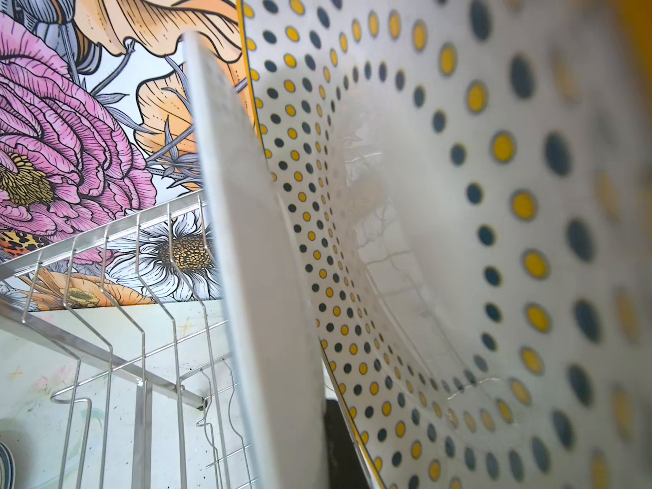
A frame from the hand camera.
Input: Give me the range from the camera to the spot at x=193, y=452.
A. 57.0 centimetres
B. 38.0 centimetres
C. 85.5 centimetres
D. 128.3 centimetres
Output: B.
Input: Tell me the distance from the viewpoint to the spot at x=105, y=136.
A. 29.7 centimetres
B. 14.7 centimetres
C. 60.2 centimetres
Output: A.
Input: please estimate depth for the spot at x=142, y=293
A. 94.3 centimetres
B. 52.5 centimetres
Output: B.
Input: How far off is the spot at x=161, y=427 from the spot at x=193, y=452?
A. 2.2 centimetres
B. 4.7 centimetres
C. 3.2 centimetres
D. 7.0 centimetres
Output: D.
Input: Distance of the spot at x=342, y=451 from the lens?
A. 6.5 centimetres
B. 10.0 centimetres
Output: A.
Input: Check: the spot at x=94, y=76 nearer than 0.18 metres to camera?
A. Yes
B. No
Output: B.
